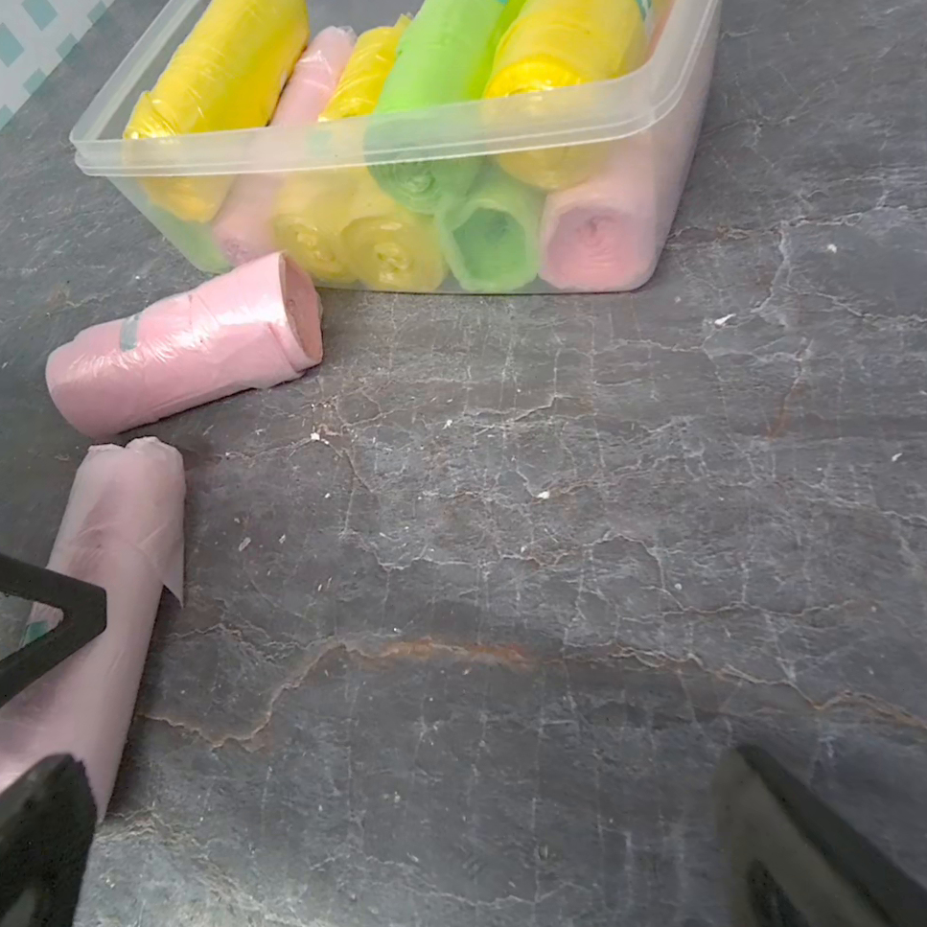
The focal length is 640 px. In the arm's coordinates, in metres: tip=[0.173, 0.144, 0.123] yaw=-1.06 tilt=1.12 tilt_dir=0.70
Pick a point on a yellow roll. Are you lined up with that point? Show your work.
Yellow roll: at (220, 82)
Where the gripper would land if lowered straight down: (547, 866)
Error right in the image ≈ -0.107 m
Error up in the image ≈ 0.313 m
Image right, in the arm's axes = (cos(yaw), sin(yaw)) = (cos(-1.06), sin(-1.06)) = (0.489, -0.872)
Image up, in the arm's axes = (-sin(yaw), cos(yaw)) = (0.872, 0.489)
Move = error right × image right + error up × image up = -0.107 × (0.489, -0.872) + 0.313 × (0.872, 0.489) = (0.221, 0.246) m
Target = tip + move = (0.173, 0.144) + (0.221, 0.246) = (0.394, 0.390) m
Distance to move = √(0.221² + 0.246²) = 0.331 m
Lined up (within 0.02 m)? 0.331 ≥ 0.02, so no
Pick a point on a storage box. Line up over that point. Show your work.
Storage box: at (616, 127)
Where the gripper would land if lowered straight down: (547, 866)
Error right in the image ≈ 0.062 m
Error up in the image ≈ 0.174 m
Image right, in the arm's axes = (cos(yaw), sin(yaw)) = (cos(-1.06), sin(-1.06)) = (0.489, -0.872)
Image up, in the arm's axes = (-sin(yaw), cos(yaw)) = (0.872, 0.489)
Move = error right × image right + error up × image up = 0.062 × (0.489, -0.872) + 0.174 × (0.872, 0.489) = (0.182, 0.031) m
Target = tip + move = (0.173, 0.144) + (0.182, 0.031) = (0.355, 0.175) m
Distance to move = √(0.182² + 0.031²) = 0.185 m
Lined up to begin with (within 0.02 m)? 0.185 ≥ 0.02, so no
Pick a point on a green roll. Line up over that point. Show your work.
Green roll: at (489, 226)
Where the gripper would land if lowered straight down: (547, 866)
Error right in the image ≈ 0.014 m (as if seen from straight overhead; perspective puts the point's pixel left of the landing spot)
Error up in the image ≈ 0.202 m
Image right, in the arm's axes = (cos(yaw), sin(yaw)) = (cos(-1.06), sin(-1.06)) = (0.489, -0.872)
Image up, in the arm's axes = (-sin(yaw), cos(yaw)) = (0.872, 0.489)
Move = error right × image right + error up × image up = 0.014 × (0.489, -0.872) + 0.202 × (0.872, 0.489) = (0.183, 0.087) m
Target = tip + move = (0.173, 0.144) + (0.183, 0.087) = (0.356, 0.231) m
Distance to move = √(0.183² + 0.087²) = 0.203 m
Lined up to begin with (within 0.02 m)? 0.203 ≥ 0.02, so no
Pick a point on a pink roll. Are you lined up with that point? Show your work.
Pink roll: at (227, 338)
Where the gripper would land if lowered straight down: (547, 866)
Error right in the image ≈ -0.112 m
Error up in the image ≈ 0.191 m
Image right, in the arm's axes = (cos(yaw), sin(yaw)) = (cos(-1.06), sin(-1.06)) = (0.489, -0.872)
Image up, in the arm's axes = (-sin(yaw), cos(yaw)) = (0.872, 0.489)
Move = error right × image right + error up × image up = -0.112 × (0.489, -0.872) + 0.191 × (0.872, 0.489) = (0.112, 0.191) m
Target = tip + move = (0.173, 0.144) + (0.112, 0.191) = (0.285, 0.335) m
Distance to move = √(0.112² + 0.191²) = 0.221 m
Lined up (within 0.02 m)? 0.221 ≥ 0.02, so no
